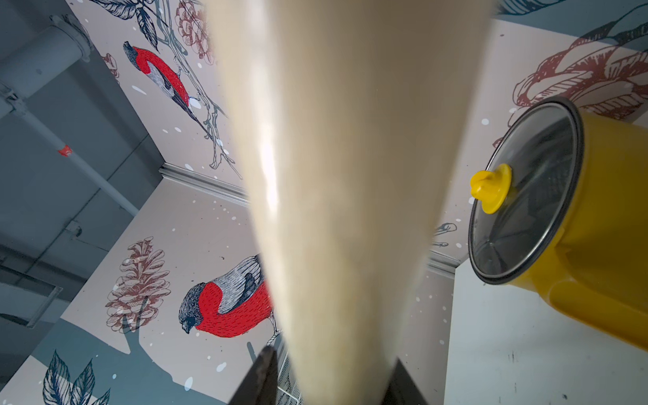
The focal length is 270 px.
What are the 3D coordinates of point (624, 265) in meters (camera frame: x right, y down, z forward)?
(0.218, 0.043, 0.191)

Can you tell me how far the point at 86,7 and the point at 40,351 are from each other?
2.457 feet

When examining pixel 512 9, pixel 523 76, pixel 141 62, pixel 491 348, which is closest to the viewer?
pixel 512 9

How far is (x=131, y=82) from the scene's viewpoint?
2.156 ft

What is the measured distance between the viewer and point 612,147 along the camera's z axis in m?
0.195

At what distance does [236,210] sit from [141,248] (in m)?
0.287

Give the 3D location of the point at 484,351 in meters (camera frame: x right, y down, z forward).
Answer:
(0.275, 0.238, 0.453)

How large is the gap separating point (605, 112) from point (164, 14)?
0.691 metres

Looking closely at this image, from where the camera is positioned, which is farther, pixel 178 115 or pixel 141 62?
pixel 178 115

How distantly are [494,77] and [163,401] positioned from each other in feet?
2.861

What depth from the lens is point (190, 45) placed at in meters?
0.509

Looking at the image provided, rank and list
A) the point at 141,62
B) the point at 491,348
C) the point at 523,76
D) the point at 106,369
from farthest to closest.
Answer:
the point at 106,369 > the point at 141,62 > the point at 491,348 > the point at 523,76

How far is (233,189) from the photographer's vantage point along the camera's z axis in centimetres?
85.0

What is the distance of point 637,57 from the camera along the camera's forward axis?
0.950 ft

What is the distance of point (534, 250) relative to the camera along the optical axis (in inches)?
8.07

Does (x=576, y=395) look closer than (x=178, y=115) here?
Yes

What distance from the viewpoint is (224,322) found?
0.691 meters

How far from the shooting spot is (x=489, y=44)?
336 millimetres

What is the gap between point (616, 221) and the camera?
186 millimetres

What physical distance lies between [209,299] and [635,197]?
0.790m

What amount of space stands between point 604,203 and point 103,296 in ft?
3.227

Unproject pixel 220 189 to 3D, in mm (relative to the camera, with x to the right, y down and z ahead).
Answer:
(-332, -39, 857)

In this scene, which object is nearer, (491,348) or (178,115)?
(491,348)
